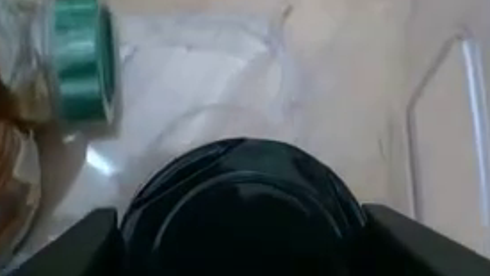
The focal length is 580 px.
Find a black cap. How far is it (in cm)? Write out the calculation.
Pixel: (245, 273)
Edges: (123, 273), (367, 273)
Span in the image = 367 - 123 = 244 px
True span ≈ 4.0 cm
Depth = focal length * true span / span in the image = 580 * 4.0 / 244 = 9.5 cm
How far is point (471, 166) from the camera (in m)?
0.209
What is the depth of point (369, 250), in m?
0.094
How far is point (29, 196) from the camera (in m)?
0.163
